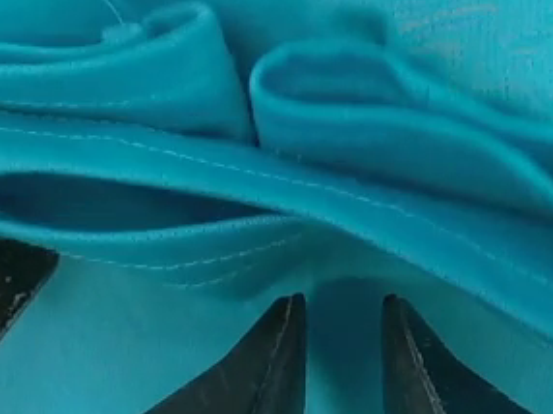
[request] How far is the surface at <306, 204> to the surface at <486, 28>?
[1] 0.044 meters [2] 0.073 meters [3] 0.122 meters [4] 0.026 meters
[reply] [1] 0.044 meters
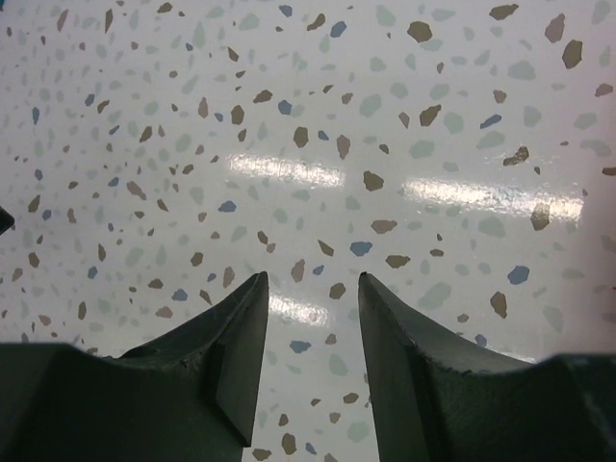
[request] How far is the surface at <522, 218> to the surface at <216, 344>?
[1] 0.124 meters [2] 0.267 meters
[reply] [2] 0.267 meters
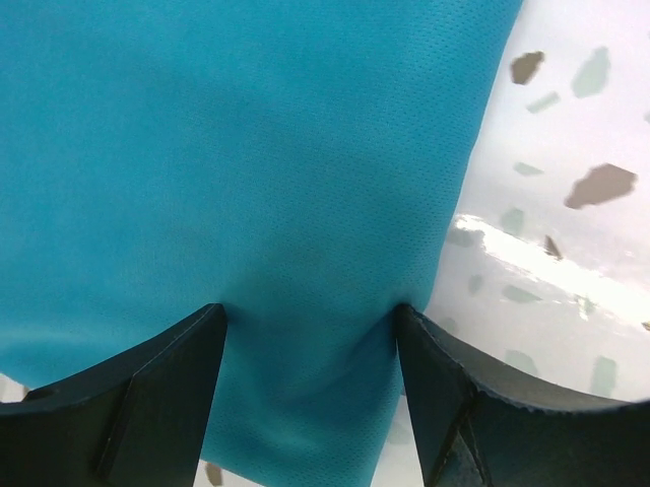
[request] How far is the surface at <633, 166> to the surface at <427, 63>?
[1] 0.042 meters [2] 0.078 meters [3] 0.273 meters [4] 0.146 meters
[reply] [2] 0.078 meters
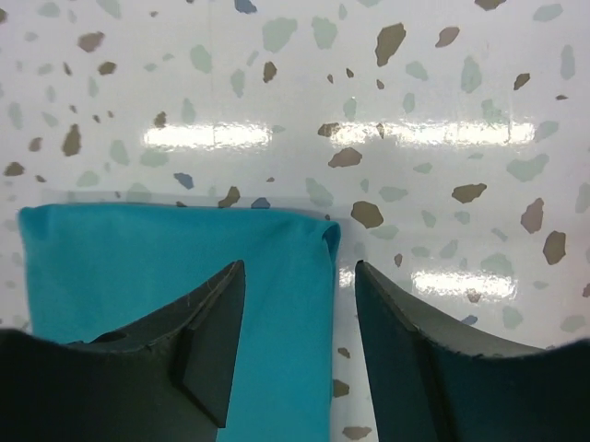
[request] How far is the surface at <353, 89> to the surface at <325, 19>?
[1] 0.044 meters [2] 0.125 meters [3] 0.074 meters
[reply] [1] 0.044 meters
